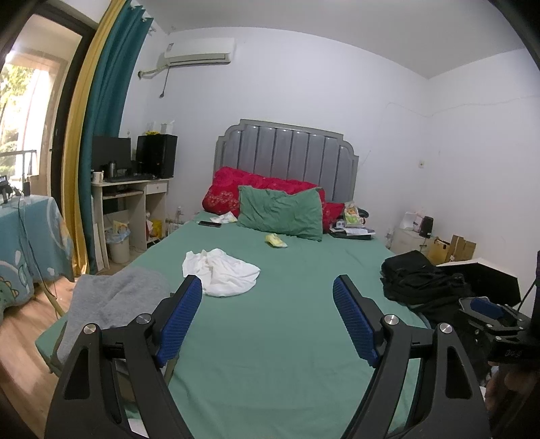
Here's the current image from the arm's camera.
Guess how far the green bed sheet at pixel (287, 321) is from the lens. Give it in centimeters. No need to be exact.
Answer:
Roughly 58 cm.
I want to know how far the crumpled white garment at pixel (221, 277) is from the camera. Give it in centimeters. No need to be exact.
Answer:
It's roughly 72 cm from the lens.
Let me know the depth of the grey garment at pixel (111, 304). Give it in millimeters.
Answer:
I'd estimate 315 mm.
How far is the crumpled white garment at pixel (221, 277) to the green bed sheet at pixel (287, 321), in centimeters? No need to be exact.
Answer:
Roughly 28 cm.
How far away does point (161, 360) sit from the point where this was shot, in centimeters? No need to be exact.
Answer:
Maybe 7 cm.
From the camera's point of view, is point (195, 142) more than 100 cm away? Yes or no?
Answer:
Yes.
